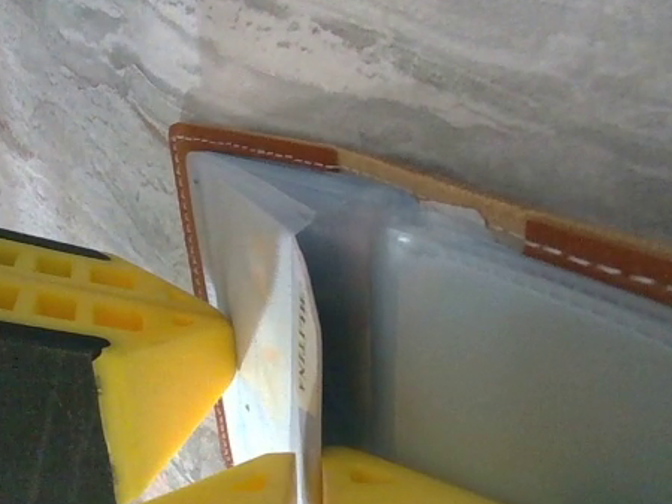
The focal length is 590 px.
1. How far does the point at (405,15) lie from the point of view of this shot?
Maybe 3.6 inches.
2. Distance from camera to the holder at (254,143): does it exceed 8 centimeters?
yes
